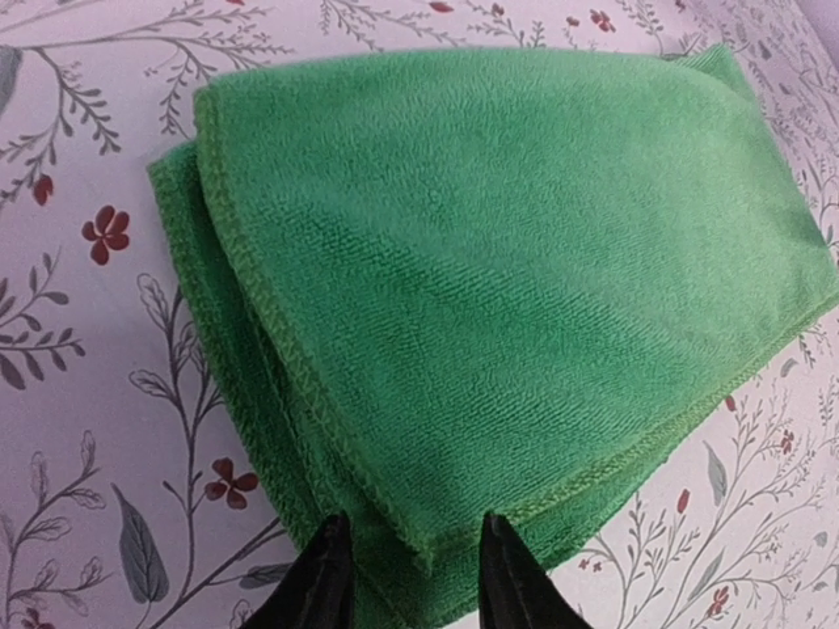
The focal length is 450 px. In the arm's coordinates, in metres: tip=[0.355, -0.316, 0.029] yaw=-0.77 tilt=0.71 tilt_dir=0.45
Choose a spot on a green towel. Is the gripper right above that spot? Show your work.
Green towel: pixel (479, 274)
Where the gripper would land: (412, 530)
Offset right in the picture ≈ 0.017 m
Offset up in the picture ≈ 0.063 m
Picture right, in the arm's axes = (cos(yaw), sin(yaw)) = (cos(-0.77), sin(-0.77)) = (0.718, -0.696)
Picture up, in the arm's axes = (-sin(yaw), cos(yaw)) = (0.696, 0.718)
Move = offset right × picture right + offset up × picture up = 0.017 × (0.718, -0.696) + 0.063 × (0.696, 0.718) = (0.056, 0.033) m
Goal = tip + move = (0.355, -0.316) + (0.056, 0.033) = (0.411, -0.283) m
Length of the move = √(0.056² + 0.033²) = 0.065 m
Lined up (within 0.02 m)? 0.065 ≥ 0.02, so no
